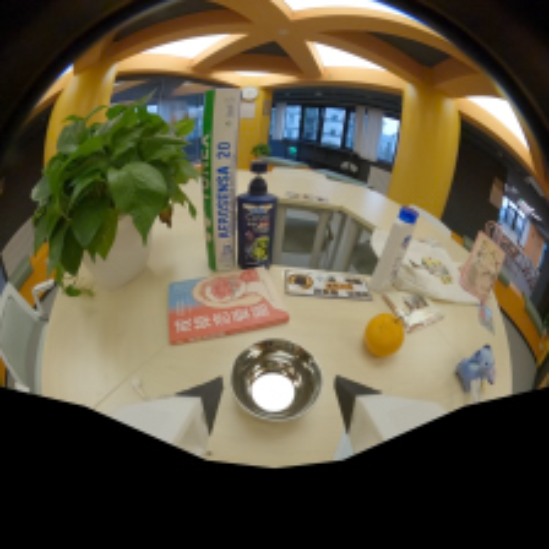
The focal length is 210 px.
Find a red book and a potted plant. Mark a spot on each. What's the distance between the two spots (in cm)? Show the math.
Red book: at (219, 305), depth ≈ 38.0 cm
Potted plant: at (128, 170), depth ≈ 18.7 cm
Difference across the image ≈ 19.4 cm
Depth difference = 38.0 − 18.7 = 19.3 cm
Total distance = √(difference across the image² + depth difference²) = √(19.4² + 19.3²) = 27.4 cm
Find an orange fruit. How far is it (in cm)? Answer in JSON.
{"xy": [383, 334], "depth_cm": 30.2}
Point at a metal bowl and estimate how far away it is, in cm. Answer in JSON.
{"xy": [285, 363], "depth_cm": 28.2}
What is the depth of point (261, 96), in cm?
299.7
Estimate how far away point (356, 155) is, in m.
3.997
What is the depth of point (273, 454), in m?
0.195
